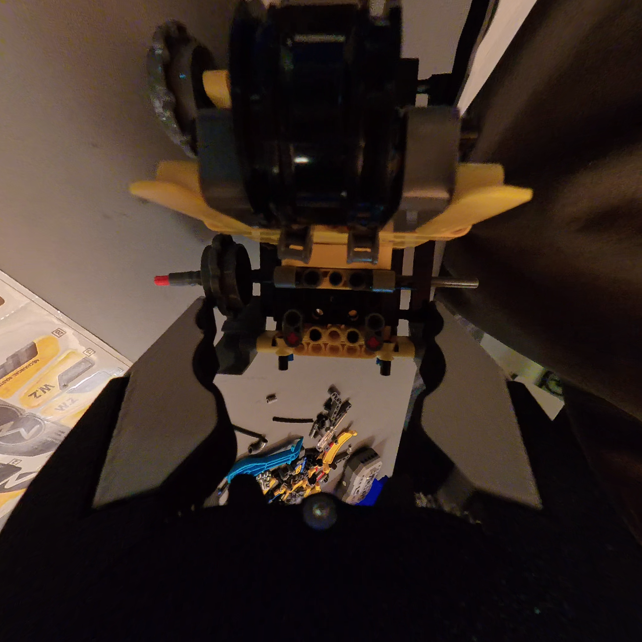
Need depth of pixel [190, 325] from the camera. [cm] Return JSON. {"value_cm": 10.8}
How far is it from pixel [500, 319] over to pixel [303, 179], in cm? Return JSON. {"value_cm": 30.9}
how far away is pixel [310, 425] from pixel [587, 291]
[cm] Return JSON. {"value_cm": 29.9}
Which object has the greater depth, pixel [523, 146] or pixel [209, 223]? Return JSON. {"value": "pixel [523, 146]"}
